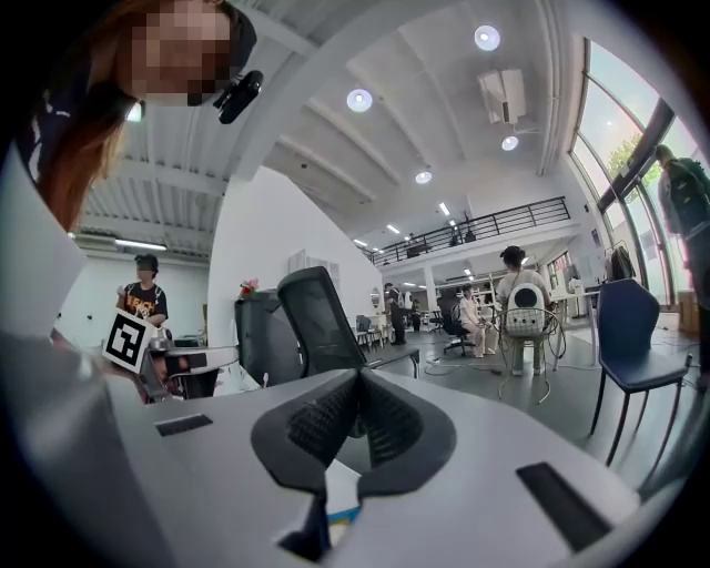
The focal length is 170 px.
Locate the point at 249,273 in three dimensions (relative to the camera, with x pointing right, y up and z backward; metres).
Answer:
(-1.143, 0.129, -1.567)

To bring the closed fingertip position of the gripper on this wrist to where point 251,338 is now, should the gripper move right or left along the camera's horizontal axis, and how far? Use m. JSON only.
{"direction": "left", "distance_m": 0.833}

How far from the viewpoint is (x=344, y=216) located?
25.632 ft

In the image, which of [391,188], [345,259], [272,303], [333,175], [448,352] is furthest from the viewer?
[391,188]

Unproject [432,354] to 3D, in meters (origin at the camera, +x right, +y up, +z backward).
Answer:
(1.386, -1.305, -2.928)

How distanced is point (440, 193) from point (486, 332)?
551.2 centimetres

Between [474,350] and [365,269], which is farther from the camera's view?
[365,269]

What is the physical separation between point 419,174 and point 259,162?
199.31 inches

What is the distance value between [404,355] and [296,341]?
96.7cm

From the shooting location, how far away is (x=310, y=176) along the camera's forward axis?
5.524 m

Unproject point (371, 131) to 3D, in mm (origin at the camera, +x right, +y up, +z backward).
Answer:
(379, 4904, -4229)

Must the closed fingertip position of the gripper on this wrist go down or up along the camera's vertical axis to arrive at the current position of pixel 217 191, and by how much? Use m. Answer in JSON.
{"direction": "up", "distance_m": 1.306}

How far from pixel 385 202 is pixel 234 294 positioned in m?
7.097

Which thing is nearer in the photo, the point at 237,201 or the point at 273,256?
the point at 237,201

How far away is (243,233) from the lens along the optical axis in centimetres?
155.0

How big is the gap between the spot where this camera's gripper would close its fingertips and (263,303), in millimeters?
1304

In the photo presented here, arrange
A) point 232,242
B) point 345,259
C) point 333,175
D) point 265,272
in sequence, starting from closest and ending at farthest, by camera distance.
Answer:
point 232,242 < point 265,272 < point 345,259 < point 333,175

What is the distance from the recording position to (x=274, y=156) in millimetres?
4416

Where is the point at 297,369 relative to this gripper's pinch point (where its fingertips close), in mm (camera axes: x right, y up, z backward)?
(-495, -638, -1148)

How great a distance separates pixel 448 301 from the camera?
9.817ft

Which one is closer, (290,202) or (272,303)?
(272,303)

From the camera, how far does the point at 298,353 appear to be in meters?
1.292

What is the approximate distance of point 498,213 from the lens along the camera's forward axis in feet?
14.587

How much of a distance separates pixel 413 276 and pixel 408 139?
202.81 inches

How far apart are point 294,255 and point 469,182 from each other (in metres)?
6.463

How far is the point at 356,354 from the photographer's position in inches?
21.30

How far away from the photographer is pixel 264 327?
117.3 centimetres
